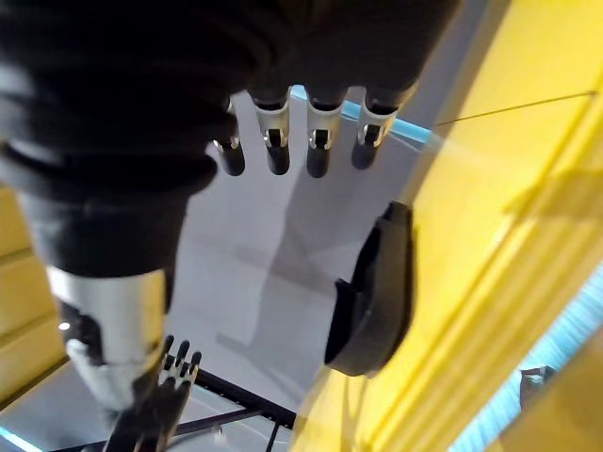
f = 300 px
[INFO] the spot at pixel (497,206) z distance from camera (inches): 8
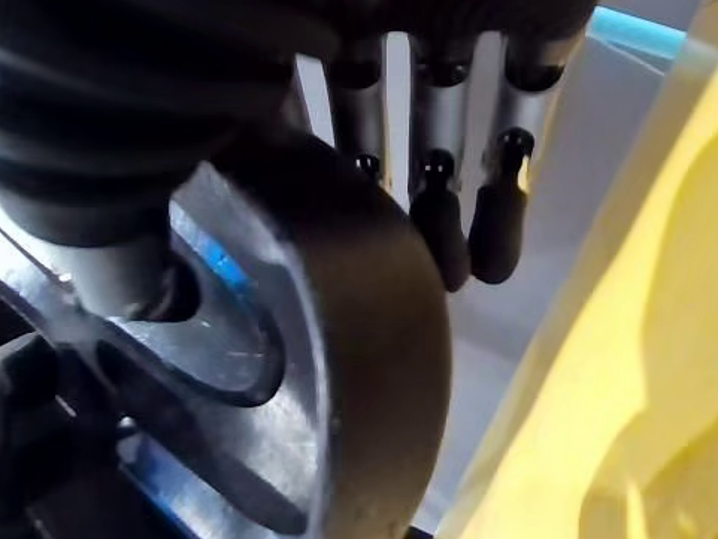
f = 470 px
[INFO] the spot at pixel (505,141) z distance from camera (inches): 5
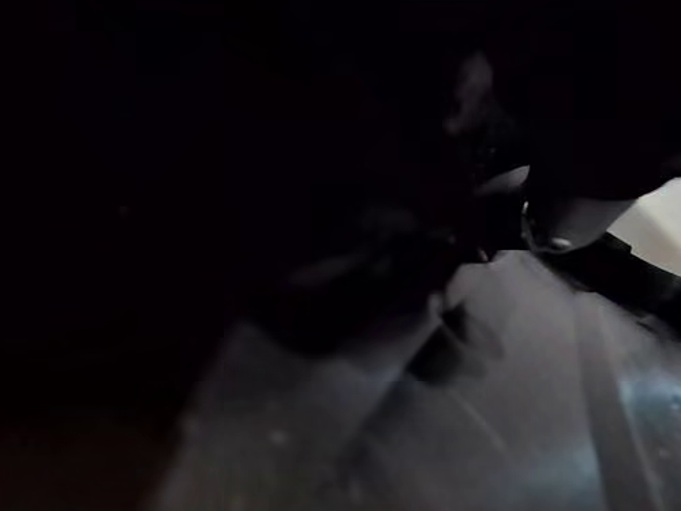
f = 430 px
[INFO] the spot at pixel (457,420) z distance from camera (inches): 3
